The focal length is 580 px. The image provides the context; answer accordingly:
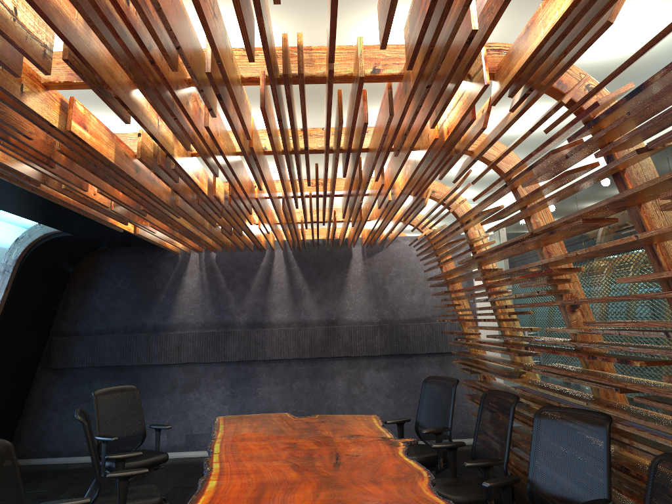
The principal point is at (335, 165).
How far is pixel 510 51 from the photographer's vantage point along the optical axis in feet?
9.41

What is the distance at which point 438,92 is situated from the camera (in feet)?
9.52

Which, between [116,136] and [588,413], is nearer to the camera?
[588,413]

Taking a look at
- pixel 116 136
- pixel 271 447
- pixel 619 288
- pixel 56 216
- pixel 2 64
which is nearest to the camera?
pixel 2 64

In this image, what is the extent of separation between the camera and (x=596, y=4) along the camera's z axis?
2216 millimetres

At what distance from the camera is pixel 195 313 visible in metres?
8.82

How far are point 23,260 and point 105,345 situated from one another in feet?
6.50

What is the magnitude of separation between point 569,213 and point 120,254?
659 cm

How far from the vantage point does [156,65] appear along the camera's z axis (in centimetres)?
246

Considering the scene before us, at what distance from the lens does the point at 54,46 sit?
362 centimetres

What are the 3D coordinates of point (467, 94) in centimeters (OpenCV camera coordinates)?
(71, -38, 311)

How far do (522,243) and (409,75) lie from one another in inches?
71.6

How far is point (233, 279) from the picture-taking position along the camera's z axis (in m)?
8.96

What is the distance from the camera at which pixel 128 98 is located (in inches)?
115

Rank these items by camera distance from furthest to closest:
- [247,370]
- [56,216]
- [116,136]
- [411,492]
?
1. [247,370]
2. [56,216]
3. [116,136]
4. [411,492]

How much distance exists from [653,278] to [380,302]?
651 cm

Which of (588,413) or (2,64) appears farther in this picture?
(588,413)

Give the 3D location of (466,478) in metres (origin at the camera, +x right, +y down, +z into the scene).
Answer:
(1.04, 2.49, 4.58)

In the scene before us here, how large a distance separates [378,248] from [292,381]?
2397mm

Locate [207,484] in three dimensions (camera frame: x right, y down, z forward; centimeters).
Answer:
(-84, 210, 379)

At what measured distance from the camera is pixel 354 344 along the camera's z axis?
8746 millimetres

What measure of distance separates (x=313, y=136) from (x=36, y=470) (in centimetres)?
682

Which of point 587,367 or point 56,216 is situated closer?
point 587,367
